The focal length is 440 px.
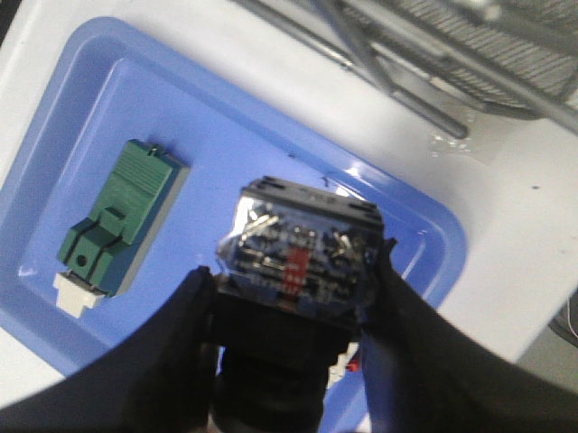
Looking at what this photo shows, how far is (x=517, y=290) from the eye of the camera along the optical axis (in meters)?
0.301

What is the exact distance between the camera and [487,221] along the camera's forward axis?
30.3cm

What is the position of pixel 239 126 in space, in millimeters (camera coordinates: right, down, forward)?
(-38, -54, 340)

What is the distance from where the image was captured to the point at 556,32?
0.136 m

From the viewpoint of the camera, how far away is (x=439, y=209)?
28.2 centimetres

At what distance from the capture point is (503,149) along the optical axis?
0.980 ft

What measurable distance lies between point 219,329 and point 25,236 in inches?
13.61

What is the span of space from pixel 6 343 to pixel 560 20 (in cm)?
47.7

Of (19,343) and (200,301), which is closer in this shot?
(200,301)

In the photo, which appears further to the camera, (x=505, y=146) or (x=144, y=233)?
(x=144, y=233)

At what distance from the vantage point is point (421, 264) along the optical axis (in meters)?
0.309

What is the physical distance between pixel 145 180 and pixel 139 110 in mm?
67

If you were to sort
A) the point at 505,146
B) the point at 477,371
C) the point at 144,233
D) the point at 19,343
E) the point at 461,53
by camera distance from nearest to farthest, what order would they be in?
the point at 477,371
the point at 461,53
the point at 505,146
the point at 144,233
the point at 19,343

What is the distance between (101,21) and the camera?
1.087 ft

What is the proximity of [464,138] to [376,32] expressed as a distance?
0.102 meters

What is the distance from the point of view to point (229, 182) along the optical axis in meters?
0.345

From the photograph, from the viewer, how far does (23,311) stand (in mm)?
376

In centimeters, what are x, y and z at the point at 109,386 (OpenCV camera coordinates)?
(-2.7, 2.9, 6.7)

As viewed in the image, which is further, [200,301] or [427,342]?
[200,301]

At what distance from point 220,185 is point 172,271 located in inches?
3.27

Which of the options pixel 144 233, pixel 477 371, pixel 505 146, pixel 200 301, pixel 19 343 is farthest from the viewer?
pixel 19 343

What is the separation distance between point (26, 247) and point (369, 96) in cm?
31.7

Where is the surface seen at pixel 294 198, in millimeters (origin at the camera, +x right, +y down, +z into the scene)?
(1, 0, 110)
